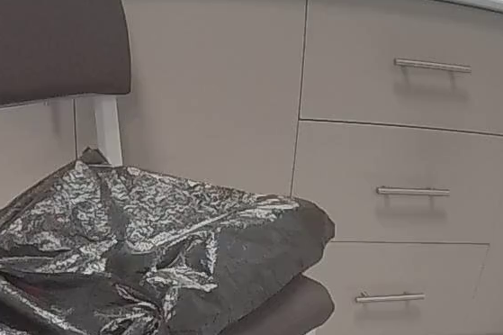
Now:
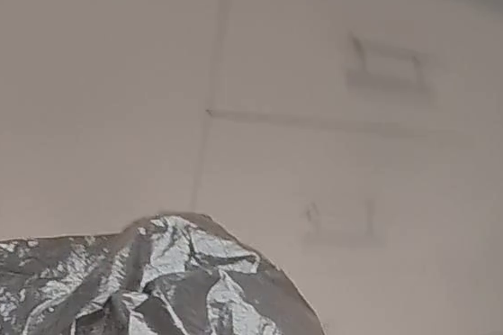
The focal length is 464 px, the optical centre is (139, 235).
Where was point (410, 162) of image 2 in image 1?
[459, 152]
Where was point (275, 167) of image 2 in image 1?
[350, 155]
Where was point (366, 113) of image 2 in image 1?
[415, 114]
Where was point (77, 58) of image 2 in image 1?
[211, 84]
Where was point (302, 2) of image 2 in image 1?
[356, 39]
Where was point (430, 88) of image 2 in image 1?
[465, 93]
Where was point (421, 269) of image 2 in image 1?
[486, 247]
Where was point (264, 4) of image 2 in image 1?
[329, 42]
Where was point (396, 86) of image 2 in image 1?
[436, 93]
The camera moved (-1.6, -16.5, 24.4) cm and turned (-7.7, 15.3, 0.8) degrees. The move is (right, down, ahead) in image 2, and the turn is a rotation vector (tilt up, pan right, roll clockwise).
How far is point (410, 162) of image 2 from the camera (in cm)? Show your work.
Match in image 1: (459, 152)
Lens distortion: too large to triangulate
Depth ≈ 60.3 cm
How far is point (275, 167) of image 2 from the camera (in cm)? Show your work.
Match in image 1: (350, 155)
Lens distortion: too large to triangulate
Depth ≈ 56.6 cm
